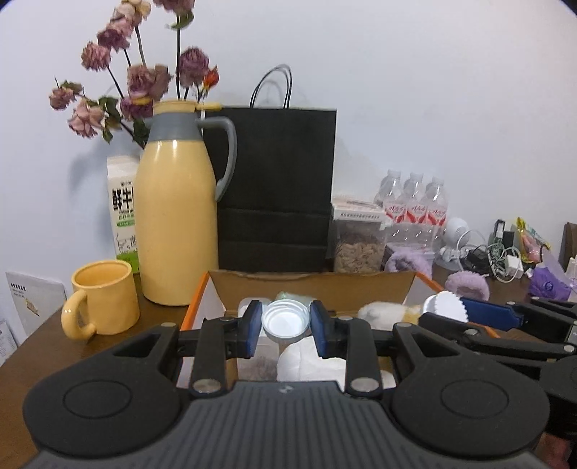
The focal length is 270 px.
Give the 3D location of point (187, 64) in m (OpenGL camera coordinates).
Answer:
(-0.163, 0.288, -0.348)

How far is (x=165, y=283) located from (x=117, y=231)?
0.561ft

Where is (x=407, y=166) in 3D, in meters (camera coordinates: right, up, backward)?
(0.296, 0.182, -0.597)

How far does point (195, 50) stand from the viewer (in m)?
0.352

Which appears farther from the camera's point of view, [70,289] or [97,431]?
[70,289]

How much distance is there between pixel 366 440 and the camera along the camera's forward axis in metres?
0.040

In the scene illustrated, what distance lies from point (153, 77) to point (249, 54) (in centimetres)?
26.8

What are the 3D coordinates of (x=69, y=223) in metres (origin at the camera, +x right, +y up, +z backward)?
(-0.647, 0.051, -0.609)

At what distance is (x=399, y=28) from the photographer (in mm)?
481

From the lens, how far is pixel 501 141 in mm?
569

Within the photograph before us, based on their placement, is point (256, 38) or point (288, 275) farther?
point (256, 38)

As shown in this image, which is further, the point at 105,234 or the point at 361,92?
the point at 105,234

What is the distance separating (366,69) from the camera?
0.523 metres

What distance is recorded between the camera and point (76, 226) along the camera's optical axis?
0.612m

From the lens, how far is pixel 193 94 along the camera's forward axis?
0.425 m

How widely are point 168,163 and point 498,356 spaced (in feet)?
1.323

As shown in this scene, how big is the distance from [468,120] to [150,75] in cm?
75.1

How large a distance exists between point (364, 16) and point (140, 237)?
0.698 meters

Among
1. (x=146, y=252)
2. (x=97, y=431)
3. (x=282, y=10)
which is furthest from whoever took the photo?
(x=282, y=10)

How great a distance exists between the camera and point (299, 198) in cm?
50.3

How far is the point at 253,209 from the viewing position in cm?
51.3

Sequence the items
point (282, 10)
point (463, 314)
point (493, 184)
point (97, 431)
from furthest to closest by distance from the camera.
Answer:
1. point (493, 184)
2. point (282, 10)
3. point (463, 314)
4. point (97, 431)

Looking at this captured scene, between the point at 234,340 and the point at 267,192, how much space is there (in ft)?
1.405
